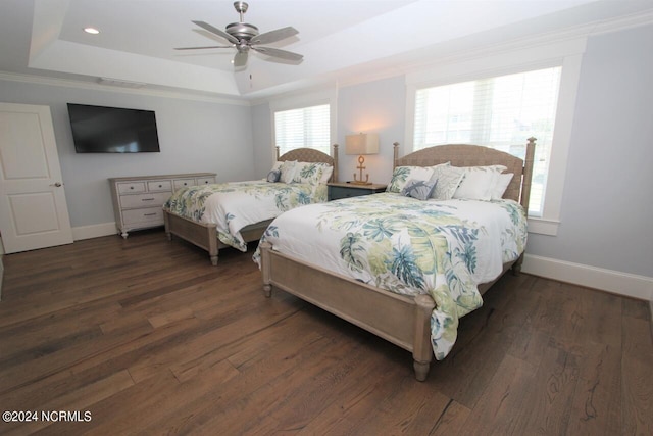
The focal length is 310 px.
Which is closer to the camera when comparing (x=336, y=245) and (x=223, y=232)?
(x=336, y=245)

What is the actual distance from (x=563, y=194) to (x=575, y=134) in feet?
1.83

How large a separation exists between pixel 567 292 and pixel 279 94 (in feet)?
16.7

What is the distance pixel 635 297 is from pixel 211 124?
6.37m

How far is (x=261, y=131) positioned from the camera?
630cm

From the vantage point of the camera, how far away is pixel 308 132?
17.6 ft

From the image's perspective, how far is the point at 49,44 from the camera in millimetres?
3531

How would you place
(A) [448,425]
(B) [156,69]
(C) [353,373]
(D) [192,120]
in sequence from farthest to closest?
(D) [192,120] > (B) [156,69] > (C) [353,373] > (A) [448,425]

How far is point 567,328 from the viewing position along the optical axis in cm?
224

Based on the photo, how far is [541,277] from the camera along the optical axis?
313 centimetres

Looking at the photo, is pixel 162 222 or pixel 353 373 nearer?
pixel 353 373

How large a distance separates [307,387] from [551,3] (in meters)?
3.24

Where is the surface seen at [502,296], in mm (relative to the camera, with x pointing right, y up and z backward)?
(1582, -706, -2746)

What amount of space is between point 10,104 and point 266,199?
3426 millimetres

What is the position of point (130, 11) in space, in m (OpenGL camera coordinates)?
(-1.90, 2.00, -2.96)

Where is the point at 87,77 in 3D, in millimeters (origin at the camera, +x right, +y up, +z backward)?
(-3231, 1901, -4125)

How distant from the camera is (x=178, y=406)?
1.58 m

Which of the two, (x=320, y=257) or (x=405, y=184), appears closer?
(x=320, y=257)

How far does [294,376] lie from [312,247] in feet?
2.78

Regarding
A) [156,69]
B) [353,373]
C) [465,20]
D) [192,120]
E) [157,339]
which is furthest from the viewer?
[192,120]

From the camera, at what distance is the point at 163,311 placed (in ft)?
8.29

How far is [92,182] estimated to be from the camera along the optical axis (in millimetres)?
4707

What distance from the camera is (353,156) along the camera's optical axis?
4.68 metres
